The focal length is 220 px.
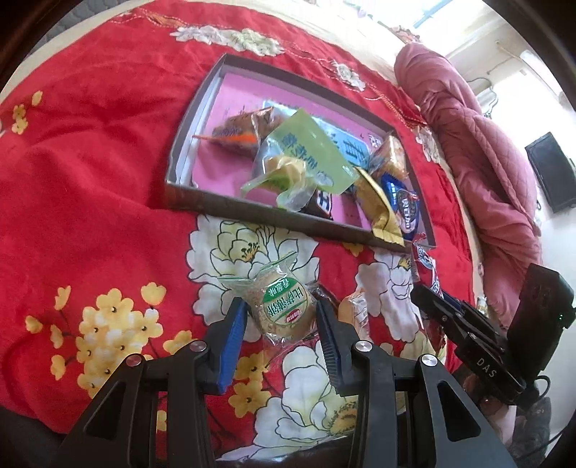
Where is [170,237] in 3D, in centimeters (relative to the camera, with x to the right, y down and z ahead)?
(-7.5, -0.6, 13.4)

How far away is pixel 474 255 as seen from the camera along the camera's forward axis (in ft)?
1.398

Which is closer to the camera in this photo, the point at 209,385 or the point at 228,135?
the point at 209,385

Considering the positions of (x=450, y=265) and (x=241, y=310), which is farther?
(x=450, y=265)

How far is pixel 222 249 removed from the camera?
152mm

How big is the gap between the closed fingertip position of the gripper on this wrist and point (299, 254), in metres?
0.059

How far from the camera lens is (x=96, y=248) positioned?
0.338ft

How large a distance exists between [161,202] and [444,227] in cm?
47.2

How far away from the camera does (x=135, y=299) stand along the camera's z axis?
11.2cm

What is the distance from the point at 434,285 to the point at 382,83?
0.529 m

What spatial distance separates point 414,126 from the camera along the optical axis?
0.432 meters

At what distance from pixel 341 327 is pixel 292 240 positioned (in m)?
0.099

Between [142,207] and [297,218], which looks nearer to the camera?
[142,207]

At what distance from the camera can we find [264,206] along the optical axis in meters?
0.146

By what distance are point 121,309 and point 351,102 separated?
374 millimetres

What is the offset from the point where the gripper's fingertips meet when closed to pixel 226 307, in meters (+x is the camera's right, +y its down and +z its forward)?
(-0.039, 0.007, 0.014)

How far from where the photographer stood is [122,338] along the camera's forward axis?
0.323 ft

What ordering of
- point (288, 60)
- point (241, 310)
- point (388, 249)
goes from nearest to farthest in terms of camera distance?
point (241, 310), point (388, 249), point (288, 60)

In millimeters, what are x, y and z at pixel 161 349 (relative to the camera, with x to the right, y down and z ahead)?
(-75, 63, 111)

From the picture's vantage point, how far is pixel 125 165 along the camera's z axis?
0.135 metres

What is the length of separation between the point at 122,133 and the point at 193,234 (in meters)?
0.127

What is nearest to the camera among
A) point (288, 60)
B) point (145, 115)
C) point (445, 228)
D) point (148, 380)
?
point (148, 380)

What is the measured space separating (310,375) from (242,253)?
4.19 inches

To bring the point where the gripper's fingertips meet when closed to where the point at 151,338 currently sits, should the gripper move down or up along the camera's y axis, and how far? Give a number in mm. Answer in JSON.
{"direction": "down", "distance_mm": 22}

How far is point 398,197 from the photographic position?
0.723 feet

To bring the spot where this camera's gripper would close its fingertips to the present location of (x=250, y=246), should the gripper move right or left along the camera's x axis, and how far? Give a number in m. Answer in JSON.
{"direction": "left", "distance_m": 0.024}

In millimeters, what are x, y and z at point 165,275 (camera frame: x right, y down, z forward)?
(-76, 18, 129)
